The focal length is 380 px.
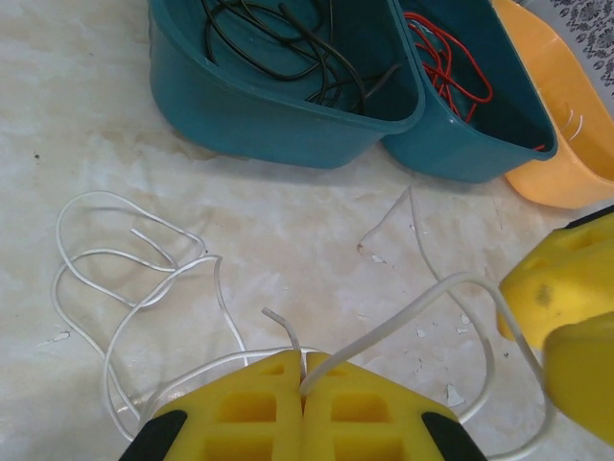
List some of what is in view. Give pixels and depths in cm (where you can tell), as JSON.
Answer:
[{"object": "counter", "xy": [317, 231], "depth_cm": 23.5}, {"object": "white cable", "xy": [384, 327]}]

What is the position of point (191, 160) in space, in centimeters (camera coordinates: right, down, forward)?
(-6.1, -4.1, 21.2)

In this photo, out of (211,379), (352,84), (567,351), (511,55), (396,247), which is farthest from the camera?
(511,55)

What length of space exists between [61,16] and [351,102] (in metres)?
0.190

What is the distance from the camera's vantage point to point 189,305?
178 mm

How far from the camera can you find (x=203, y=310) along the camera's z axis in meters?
0.181

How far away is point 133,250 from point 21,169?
6.0 centimetres

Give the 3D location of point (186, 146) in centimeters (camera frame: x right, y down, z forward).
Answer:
(-6.5, -4.9, 21.4)

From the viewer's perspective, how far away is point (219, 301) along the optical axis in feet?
0.611

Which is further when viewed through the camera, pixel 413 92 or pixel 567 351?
pixel 413 92

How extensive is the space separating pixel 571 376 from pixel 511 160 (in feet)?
0.864

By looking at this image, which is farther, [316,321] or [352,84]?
[352,84]

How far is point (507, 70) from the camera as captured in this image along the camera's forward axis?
0.359m

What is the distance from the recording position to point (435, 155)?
0.906ft

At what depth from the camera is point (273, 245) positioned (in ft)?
0.706

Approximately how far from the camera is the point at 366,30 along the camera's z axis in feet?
0.921

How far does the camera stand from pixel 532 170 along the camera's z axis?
35.0 cm

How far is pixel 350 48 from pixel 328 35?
2.9cm
